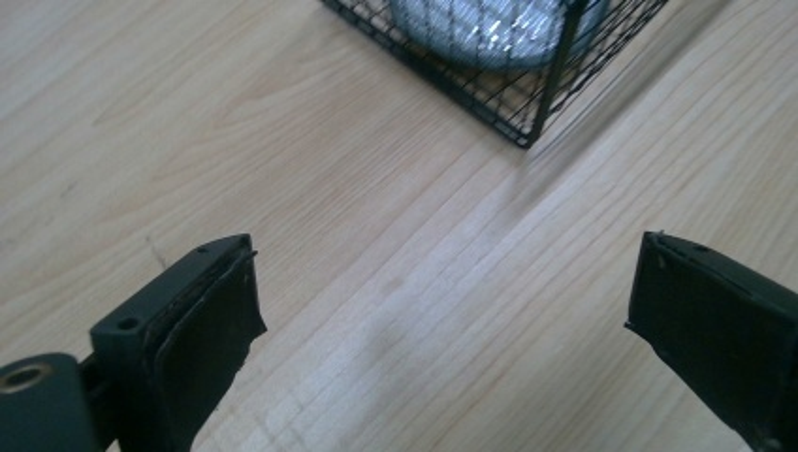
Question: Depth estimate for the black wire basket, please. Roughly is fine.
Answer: Approx. 17 cm.

